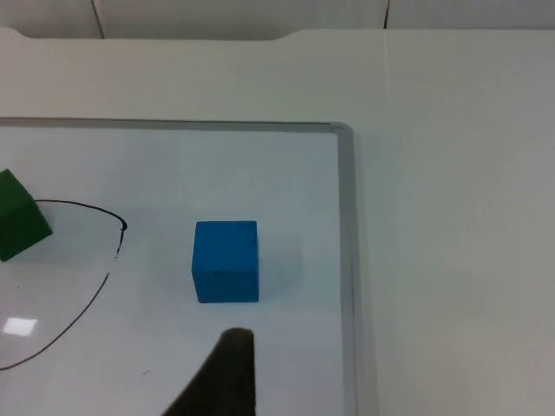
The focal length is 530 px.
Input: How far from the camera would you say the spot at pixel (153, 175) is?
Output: About 53.0 centimeters.
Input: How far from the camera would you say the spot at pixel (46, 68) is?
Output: About 65.9 centimeters.
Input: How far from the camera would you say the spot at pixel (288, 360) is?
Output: About 39.8 centimeters.
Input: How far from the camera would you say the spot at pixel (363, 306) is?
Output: About 42.6 centimeters.
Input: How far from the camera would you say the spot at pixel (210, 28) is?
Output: About 73.0 centimeters.
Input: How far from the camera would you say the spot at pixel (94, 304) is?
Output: About 43.9 centimeters.
